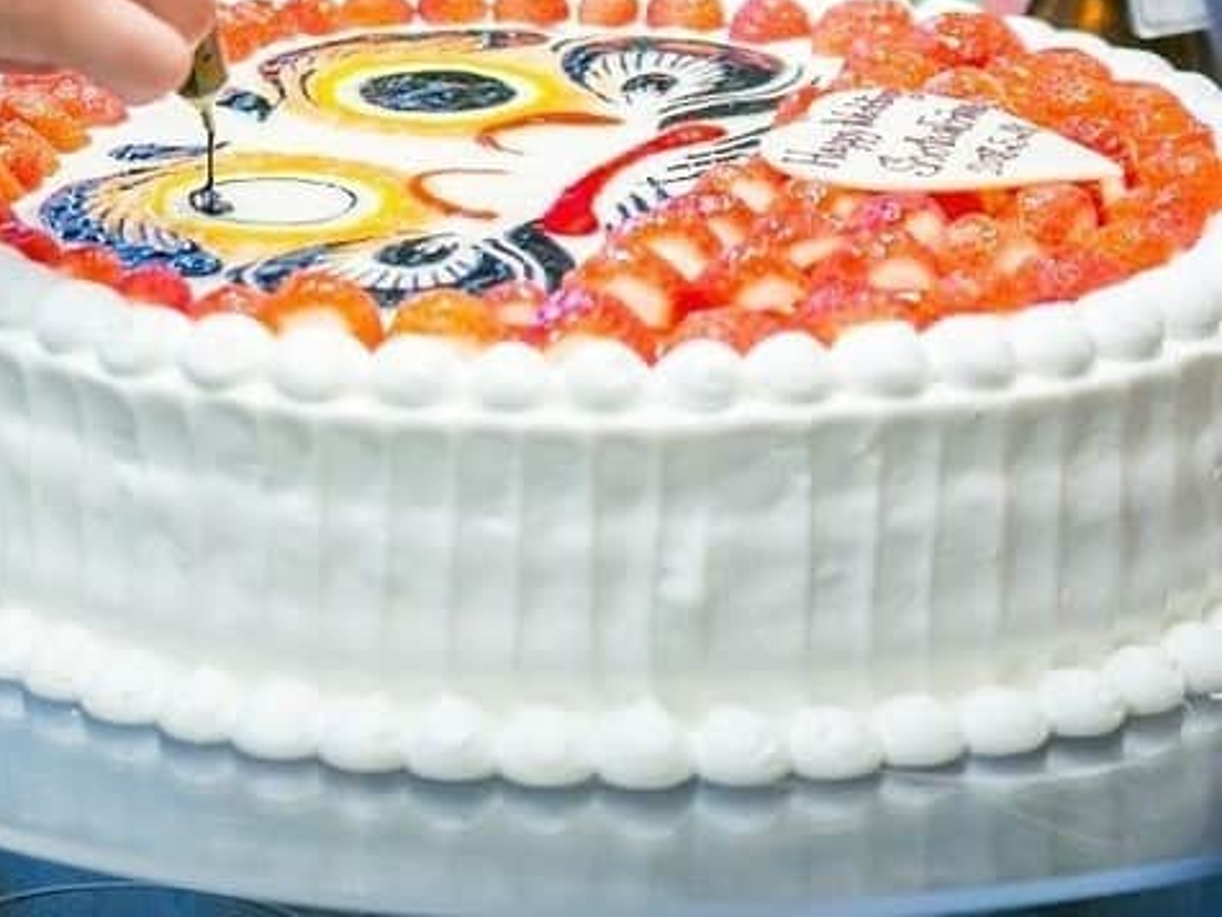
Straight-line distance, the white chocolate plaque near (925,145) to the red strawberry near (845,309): 10 cm.
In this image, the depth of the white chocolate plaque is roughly 125 cm.
